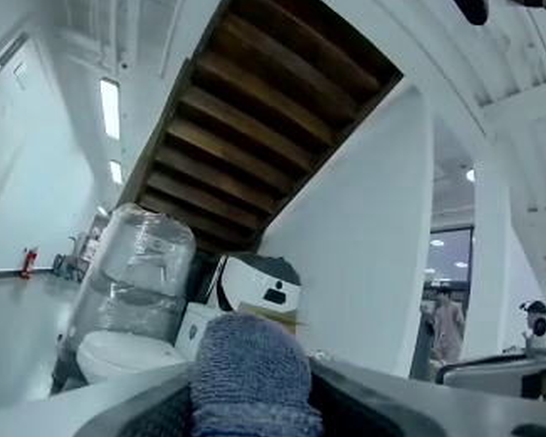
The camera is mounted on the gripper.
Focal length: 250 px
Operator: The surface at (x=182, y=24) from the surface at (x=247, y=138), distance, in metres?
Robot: 1.002
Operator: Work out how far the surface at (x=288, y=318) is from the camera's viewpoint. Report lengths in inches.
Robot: 54.5
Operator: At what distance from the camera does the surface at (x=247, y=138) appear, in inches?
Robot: 79.4
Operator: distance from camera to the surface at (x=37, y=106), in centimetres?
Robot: 180.7
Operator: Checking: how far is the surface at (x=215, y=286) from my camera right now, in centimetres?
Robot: 158.8
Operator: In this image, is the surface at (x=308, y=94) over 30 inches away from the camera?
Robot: Yes
